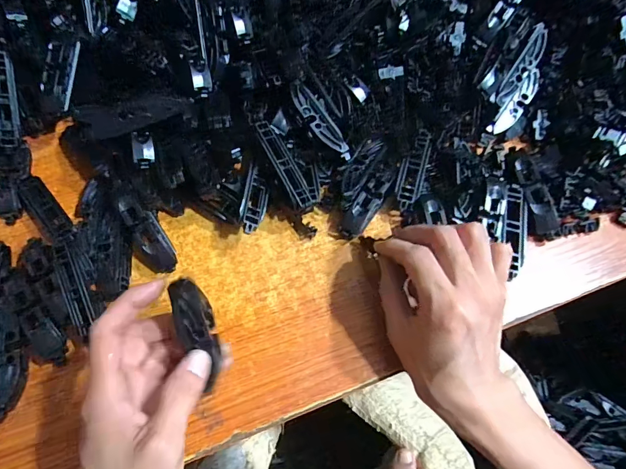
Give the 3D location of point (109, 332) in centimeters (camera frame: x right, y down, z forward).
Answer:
(-10.9, 5.2, 19.4)

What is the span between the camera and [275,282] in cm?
29.2

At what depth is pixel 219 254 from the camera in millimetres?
299

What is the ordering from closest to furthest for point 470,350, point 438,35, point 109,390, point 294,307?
point 109,390, point 470,350, point 294,307, point 438,35

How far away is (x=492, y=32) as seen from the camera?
1.162 feet

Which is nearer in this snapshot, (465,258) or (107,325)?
(107,325)

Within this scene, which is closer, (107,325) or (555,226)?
(107,325)

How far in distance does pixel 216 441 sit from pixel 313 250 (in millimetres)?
151

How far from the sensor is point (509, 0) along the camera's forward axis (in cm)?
35.2

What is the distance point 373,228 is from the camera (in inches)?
12.50

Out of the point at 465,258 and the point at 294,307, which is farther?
the point at 294,307

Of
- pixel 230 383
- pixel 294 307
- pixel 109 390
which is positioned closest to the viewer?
pixel 109 390

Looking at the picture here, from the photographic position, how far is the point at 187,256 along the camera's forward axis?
295mm

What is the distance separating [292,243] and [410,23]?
22.8 centimetres

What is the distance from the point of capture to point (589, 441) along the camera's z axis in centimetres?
72.4

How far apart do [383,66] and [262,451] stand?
0.461 meters

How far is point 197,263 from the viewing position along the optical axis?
11.54 inches

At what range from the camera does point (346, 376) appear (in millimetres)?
267

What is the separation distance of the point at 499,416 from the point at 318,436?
0.429 meters

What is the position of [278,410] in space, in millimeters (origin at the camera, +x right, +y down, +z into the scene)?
(-24, 117, 252)

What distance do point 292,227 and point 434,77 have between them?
0.621ft

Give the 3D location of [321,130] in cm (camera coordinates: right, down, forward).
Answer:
(0.6, -8.4, 31.1)

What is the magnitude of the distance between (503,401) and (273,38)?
0.328 meters
